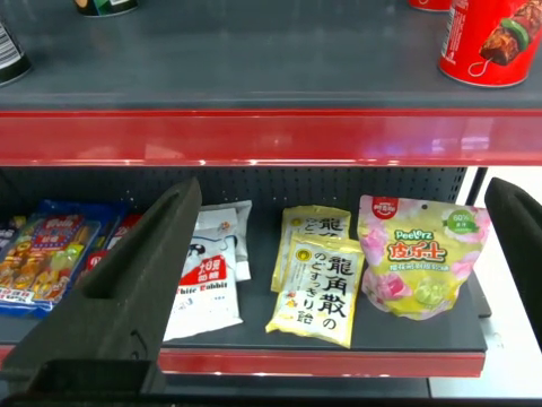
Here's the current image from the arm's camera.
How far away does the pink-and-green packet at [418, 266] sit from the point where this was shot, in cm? Depth: 54.5 cm.
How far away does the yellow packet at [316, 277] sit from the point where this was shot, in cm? Depth: 62.9 cm.
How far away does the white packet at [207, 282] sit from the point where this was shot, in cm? Depth: 61.2 cm.
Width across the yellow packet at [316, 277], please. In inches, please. Looks like 5.0 in.
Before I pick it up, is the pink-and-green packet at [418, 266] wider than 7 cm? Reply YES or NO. YES
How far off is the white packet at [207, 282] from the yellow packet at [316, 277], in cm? About 18.1 cm, straight-line.
